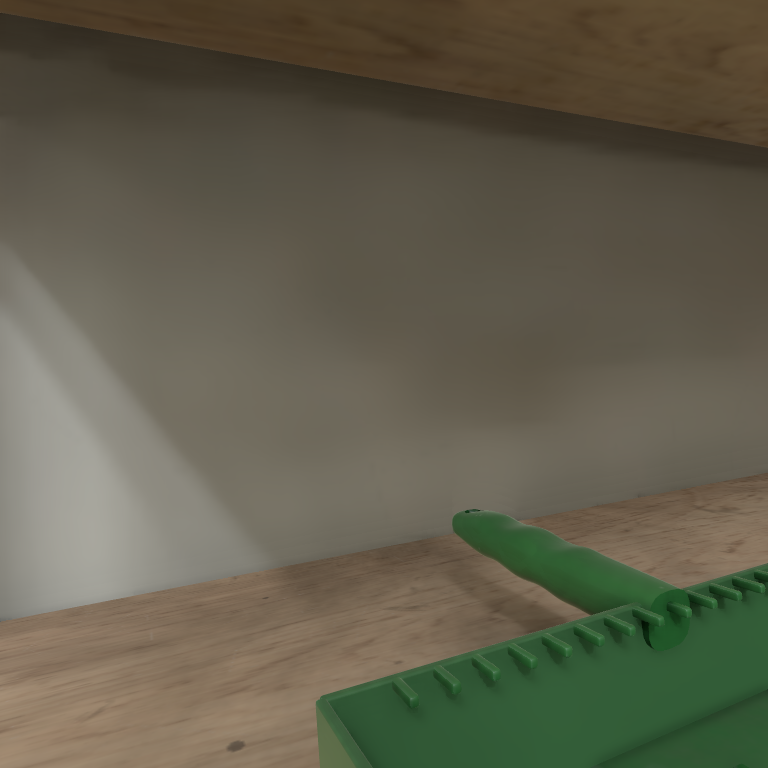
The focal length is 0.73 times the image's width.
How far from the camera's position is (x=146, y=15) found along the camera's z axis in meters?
0.35

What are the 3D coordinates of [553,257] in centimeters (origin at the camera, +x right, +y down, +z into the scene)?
(18.4, -13.7, 61.3)

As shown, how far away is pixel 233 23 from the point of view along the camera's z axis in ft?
1.19

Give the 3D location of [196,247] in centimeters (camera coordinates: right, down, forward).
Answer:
(-15.3, -11.1, 46.2)

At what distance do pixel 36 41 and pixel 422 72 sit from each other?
289 mm

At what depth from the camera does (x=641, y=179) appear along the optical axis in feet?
2.21

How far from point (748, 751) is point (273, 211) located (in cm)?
45.9

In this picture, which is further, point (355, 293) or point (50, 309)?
point (355, 293)

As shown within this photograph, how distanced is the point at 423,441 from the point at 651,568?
23.0 centimetres

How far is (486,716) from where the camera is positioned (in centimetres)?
16.2

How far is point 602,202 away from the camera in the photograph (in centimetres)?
64.6

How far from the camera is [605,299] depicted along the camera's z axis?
641mm

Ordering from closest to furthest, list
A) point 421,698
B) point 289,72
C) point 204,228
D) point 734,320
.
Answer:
point 421,698
point 204,228
point 289,72
point 734,320

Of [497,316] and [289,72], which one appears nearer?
[289,72]

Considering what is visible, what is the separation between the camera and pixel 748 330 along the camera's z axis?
29.15 inches

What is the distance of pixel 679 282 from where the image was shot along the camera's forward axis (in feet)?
2.27

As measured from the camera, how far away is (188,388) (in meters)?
0.45

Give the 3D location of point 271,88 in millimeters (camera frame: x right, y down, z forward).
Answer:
(-98, -258, 493)

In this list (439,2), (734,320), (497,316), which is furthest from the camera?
(734,320)

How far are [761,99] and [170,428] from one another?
0.60 meters

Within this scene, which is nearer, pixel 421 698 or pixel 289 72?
pixel 421 698

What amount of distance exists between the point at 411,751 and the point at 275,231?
0.42 metres

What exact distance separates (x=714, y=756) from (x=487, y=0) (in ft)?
1.32
